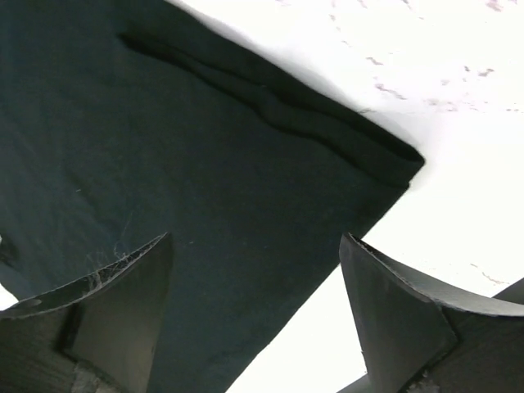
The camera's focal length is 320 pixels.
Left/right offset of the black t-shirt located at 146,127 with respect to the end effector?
For the black t-shirt located at 146,127: 0.07m left.
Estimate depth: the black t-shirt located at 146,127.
Around 0.21m.
